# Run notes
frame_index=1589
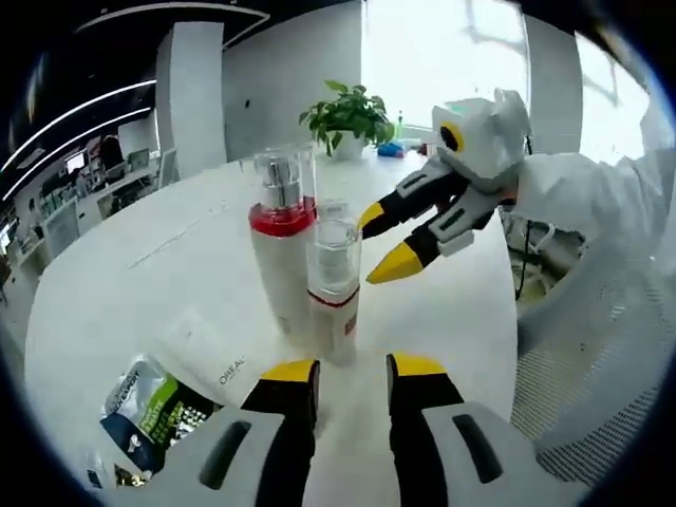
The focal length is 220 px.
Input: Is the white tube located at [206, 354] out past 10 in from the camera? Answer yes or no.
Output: No.
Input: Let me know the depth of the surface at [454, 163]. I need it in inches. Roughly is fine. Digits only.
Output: 7
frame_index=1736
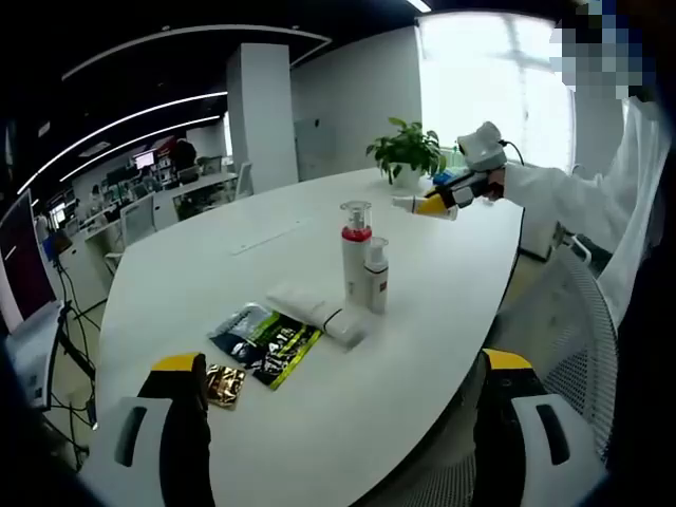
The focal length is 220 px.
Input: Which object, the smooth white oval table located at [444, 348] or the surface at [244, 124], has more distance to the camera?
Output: surface at [244, 124]
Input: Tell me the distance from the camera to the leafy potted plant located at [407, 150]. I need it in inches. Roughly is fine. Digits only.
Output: 36
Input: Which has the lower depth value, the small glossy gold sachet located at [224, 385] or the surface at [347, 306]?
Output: small glossy gold sachet located at [224, 385]
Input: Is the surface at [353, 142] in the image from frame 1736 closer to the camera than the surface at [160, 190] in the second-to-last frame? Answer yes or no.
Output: No.
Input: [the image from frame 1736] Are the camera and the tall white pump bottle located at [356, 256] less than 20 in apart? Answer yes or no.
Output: Yes.
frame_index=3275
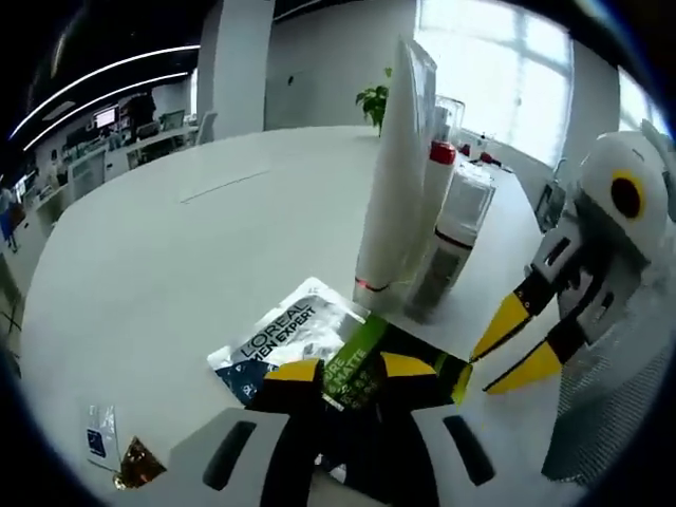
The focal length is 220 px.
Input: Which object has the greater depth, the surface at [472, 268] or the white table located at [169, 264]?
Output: surface at [472, 268]
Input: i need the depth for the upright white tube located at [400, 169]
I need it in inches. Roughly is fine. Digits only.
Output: 4
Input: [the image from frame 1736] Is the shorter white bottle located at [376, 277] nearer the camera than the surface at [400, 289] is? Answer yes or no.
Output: Yes.
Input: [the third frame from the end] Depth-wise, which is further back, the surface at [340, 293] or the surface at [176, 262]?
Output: surface at [176, 262]
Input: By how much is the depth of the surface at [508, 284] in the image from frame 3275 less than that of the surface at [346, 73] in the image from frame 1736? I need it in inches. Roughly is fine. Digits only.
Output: 88
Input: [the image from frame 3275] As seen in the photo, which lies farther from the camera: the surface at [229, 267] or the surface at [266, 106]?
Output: surface at [266, 106]
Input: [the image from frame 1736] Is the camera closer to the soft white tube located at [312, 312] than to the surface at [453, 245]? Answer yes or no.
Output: Yes.
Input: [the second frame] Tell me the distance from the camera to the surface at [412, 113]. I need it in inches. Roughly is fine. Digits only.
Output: 86
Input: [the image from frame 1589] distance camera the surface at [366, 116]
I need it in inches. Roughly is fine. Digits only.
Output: 29
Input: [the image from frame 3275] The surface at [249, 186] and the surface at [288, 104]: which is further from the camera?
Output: surface at [288, 104]
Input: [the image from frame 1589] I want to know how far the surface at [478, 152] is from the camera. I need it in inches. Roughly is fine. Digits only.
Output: 5
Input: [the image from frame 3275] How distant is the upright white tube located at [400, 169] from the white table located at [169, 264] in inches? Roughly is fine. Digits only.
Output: 10
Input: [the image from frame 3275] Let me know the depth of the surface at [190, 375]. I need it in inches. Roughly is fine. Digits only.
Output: 5
